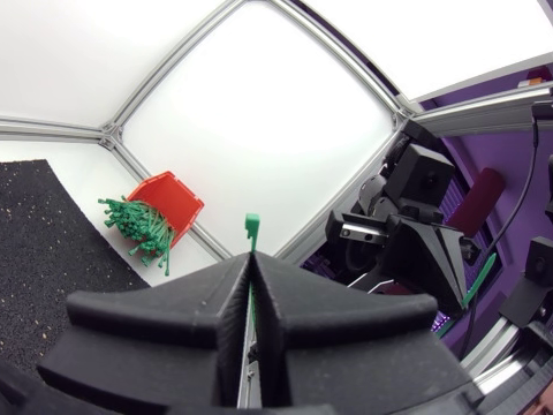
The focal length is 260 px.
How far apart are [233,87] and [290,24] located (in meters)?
0.299

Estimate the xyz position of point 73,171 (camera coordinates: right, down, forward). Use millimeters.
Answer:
(-483, -79, 483)

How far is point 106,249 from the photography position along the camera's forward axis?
0.411 m

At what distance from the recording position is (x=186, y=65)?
730mm

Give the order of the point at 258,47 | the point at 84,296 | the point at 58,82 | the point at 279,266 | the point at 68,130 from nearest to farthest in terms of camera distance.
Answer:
1. the point at 84,296
2. the point at 279,266
3. the point at 58,82
4. the point at 68,130
5. the point at 258,47

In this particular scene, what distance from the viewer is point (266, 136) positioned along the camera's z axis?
79.1 cm

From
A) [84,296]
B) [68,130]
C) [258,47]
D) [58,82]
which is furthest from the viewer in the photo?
[258,47]

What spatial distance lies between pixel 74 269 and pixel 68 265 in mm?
11

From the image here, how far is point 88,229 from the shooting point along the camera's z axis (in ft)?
1.313

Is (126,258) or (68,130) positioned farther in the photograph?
(68,130)

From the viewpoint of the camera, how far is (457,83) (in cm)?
46.5

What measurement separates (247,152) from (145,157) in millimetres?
346

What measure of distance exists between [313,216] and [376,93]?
18.11 inches

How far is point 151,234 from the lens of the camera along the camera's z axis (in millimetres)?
444

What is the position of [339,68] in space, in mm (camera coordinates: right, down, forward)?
(217, -449, 756)

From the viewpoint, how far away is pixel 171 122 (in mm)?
768

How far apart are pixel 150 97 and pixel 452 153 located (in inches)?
109.92

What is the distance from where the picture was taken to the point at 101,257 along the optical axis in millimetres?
386

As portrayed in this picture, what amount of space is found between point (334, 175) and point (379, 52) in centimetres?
41.2

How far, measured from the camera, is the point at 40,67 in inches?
12.29

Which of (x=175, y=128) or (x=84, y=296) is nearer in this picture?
(x=84, y=296)

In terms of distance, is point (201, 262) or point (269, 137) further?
point (269, 137)

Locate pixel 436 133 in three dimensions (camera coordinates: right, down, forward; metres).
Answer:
(0.489, -0.211, 0.663)
